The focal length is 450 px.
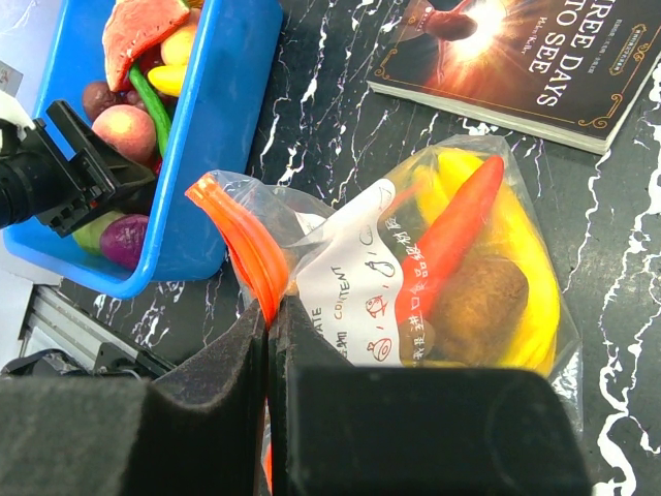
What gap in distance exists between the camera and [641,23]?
13.06 inches

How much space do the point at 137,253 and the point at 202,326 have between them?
110 mm

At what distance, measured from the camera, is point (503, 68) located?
36.9cm

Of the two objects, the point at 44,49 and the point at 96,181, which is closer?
the point at 96,181

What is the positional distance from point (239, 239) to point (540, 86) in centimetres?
31.2

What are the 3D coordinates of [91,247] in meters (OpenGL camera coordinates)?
(-0.285, 0.001, -0.511)

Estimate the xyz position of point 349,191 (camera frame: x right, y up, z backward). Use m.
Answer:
(0.018, 0.054, -0.437)

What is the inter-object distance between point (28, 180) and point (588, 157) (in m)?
0.45

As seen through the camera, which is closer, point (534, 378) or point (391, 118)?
point (534, 378)

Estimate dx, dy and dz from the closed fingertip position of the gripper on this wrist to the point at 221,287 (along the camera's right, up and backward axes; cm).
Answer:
(-10.4, -2.6, -35.2)

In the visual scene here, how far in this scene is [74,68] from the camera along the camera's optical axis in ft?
1.83

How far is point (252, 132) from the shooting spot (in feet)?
1.65

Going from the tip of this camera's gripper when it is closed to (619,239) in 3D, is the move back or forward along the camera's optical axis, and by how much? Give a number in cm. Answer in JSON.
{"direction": "forward", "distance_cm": 17.5}

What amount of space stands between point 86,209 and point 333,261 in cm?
35.2

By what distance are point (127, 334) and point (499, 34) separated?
535mm

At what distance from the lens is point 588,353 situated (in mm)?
319

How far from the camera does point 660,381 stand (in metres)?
0.30

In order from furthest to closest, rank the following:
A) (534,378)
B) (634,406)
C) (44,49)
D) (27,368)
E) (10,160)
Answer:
(44,49), (27,368), (10,160), (634,406), (534,378)

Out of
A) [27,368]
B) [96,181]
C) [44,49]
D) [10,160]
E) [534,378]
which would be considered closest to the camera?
[534,378]

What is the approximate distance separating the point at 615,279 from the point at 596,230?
36 mm

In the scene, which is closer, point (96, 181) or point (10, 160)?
point (10, 160)

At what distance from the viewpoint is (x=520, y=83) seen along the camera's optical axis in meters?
0.36

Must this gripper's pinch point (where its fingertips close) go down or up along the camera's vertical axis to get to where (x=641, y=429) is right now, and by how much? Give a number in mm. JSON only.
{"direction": "down", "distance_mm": 98}

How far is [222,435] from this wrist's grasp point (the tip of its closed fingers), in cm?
9.0

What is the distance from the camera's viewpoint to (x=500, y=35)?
1.241ft

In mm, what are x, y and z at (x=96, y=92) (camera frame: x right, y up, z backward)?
(-300, 199, -551)

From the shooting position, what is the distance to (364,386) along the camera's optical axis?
0.04 m
